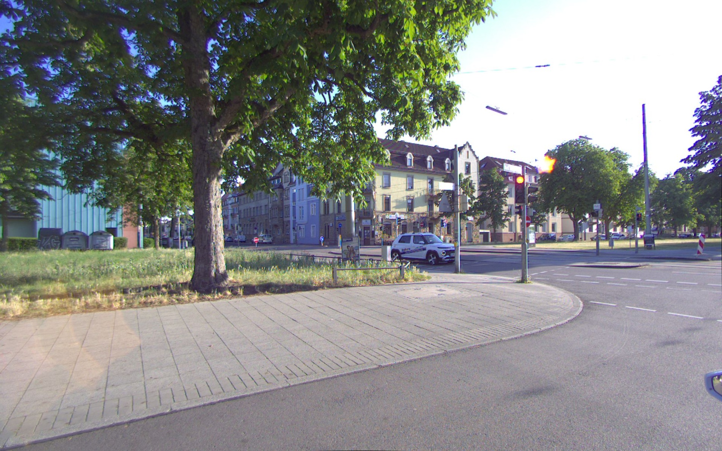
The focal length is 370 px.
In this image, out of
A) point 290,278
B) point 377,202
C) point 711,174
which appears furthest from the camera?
point 377,202

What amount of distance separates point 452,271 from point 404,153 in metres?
48.5

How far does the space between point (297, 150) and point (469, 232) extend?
193ft

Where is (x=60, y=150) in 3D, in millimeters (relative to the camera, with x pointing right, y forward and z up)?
(-9117, 11132, 2252)

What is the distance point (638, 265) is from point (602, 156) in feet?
165

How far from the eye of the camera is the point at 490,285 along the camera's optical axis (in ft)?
30.6

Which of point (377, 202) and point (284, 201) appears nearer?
point (377, 202)

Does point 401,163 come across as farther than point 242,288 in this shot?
Yes

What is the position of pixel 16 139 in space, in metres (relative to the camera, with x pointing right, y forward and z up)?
(-8.58, 9.15, 2.10)

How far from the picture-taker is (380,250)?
46.0 feet

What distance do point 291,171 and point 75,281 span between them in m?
6.69

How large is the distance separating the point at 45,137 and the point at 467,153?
6337cm

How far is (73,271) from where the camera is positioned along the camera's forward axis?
1001cm

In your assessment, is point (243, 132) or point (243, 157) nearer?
point (243, 132)

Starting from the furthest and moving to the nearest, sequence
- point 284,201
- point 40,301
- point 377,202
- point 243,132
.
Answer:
point 284,201 > point 377,202 > point 243,132 > point 40,301

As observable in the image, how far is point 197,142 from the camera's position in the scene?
7699 mm

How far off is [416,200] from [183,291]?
5461 centimetres

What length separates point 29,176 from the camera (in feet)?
80.8

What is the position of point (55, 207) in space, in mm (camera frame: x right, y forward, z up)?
(-30677, 36842, 1980)

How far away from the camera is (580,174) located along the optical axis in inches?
2454

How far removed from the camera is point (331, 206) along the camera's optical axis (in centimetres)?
6219

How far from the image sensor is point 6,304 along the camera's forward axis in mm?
5990

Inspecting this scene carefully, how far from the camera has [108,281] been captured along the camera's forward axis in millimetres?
8261
